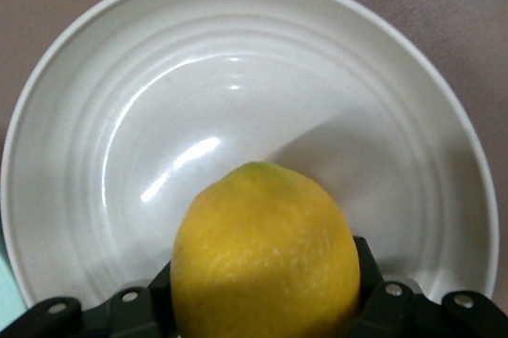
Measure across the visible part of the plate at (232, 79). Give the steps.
Physical size: about 17.7 cm
Opposite edges: (5, 140), (474, 130)
Size in pixels = sqrt((474 - 5)^2 + (140 - 130)^2) = 469 px
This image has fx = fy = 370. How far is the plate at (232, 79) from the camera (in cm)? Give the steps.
Distance from the camera = focal length * physical size / size in pixels = 370 * 17.7 / 469 = 14.0 cm
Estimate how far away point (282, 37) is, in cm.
13.8
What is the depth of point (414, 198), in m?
0.138
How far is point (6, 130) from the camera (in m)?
0.181
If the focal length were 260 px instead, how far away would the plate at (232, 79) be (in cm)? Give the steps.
Distance from the camera = focal length * physical size / size in pixels = 260 * 17.7 / 469 = 9.8 cm
